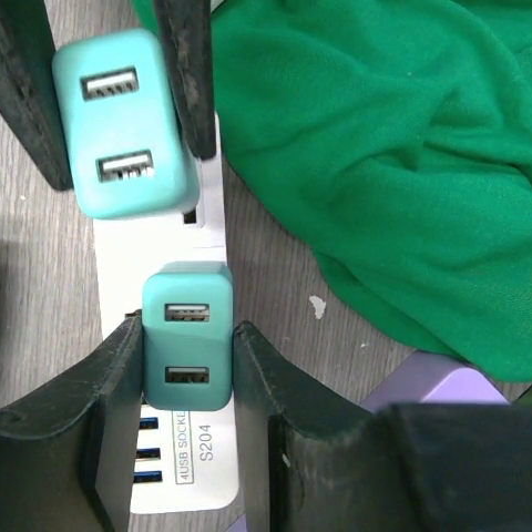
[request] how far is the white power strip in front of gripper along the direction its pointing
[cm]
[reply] About 3.9 cm along the axis.
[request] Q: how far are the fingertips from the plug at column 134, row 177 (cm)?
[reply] Around 6.1 cm, I'd say.
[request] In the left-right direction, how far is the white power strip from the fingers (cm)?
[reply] 1.7 cm to the left to line up with the white power strip.
